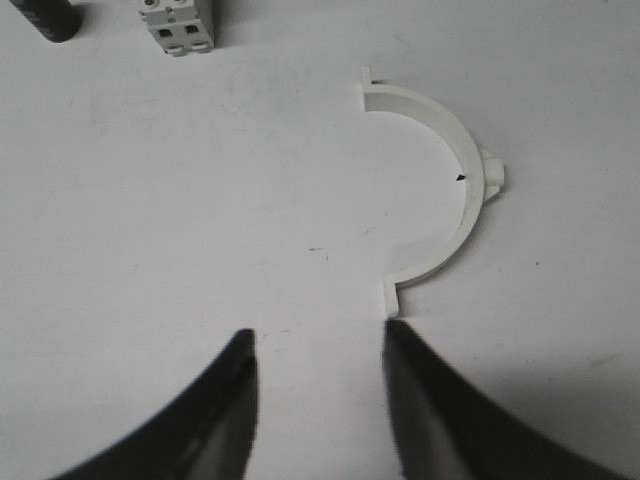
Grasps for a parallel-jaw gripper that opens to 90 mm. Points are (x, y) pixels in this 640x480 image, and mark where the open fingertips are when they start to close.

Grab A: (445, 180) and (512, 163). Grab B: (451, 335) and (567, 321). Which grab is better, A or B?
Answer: A

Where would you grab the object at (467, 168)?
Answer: [[445, 181], [518, 174]]

